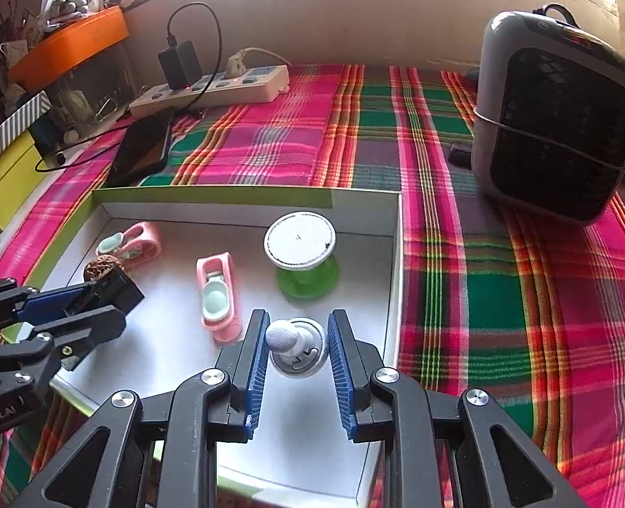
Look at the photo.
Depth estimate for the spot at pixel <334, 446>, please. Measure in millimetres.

112

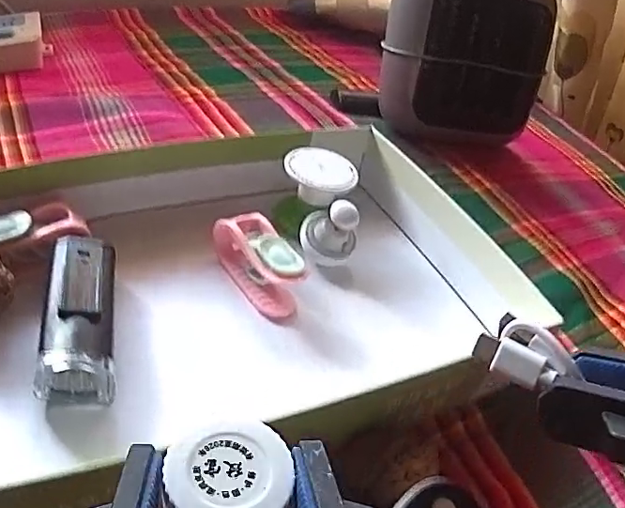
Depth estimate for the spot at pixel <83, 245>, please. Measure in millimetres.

211

